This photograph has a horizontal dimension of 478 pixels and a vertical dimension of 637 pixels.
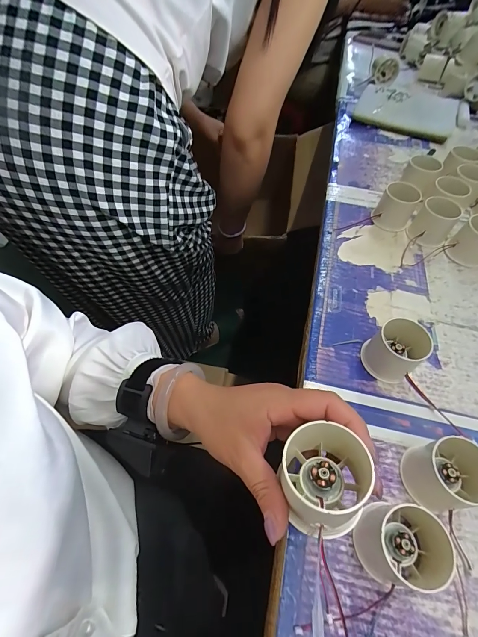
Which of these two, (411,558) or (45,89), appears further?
(45,89)

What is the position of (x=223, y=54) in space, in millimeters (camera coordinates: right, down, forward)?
(-20, -356, 423)

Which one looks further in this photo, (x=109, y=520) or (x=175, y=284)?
(x=175, y=284)

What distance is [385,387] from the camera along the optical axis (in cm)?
33.8

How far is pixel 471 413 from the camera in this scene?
12.86 inches

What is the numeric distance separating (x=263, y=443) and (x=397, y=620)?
0.557ft

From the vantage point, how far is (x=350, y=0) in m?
1.037

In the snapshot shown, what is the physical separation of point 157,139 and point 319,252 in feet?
0.843

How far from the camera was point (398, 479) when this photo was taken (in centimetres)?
28.9

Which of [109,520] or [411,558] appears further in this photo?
[109,520]

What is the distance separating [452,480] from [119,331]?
1.090 feet

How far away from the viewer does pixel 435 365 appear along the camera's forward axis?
35.5cm

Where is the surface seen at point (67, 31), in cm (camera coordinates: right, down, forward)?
(-15.0, -25.1, 27.4)

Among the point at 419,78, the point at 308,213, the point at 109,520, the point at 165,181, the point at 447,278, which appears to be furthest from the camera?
the point at 308,213

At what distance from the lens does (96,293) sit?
518mm

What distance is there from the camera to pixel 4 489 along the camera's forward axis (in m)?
0.174

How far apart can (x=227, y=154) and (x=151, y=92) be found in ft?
0.724

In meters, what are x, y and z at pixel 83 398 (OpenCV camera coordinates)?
(-0.151, 0.077, 0.304)

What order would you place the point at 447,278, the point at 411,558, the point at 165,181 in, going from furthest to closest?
the point at 447,278 → the point at 165,181 → the point at 411,558

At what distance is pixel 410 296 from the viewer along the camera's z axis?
0.414 m

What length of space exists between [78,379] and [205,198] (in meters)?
0.299

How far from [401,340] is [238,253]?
0.537 metres

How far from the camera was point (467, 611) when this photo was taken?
0.780 ft
